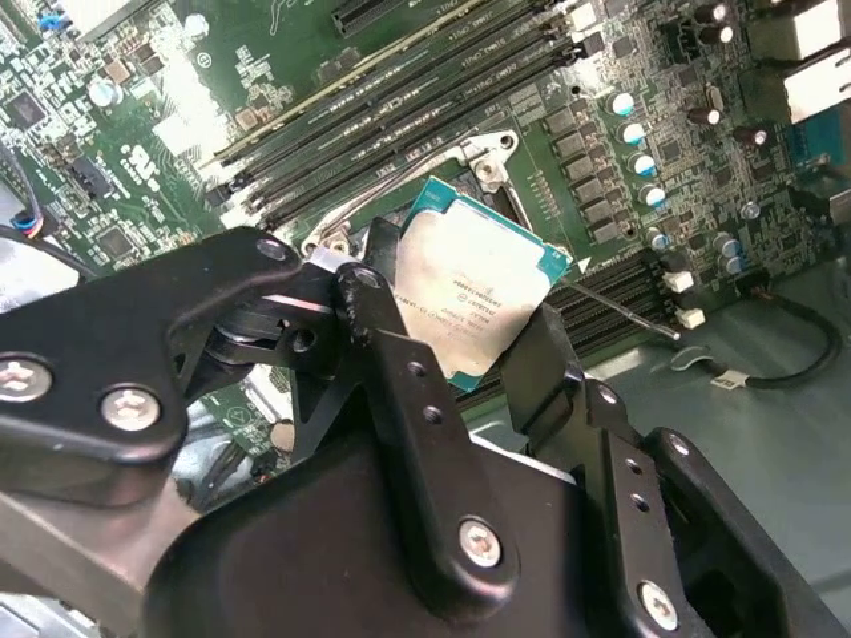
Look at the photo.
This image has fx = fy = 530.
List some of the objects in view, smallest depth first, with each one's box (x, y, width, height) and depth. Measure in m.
1. green motherboard: [0, 0, 830, 455]; 0.211 m
2. black cable: [0, 226, 97, 57]; 0.225 m
3. black cable: [206, 448, 75, 64]; 0.276 m
4. black cable: [189, 440, 58, 73]; 0.301 m

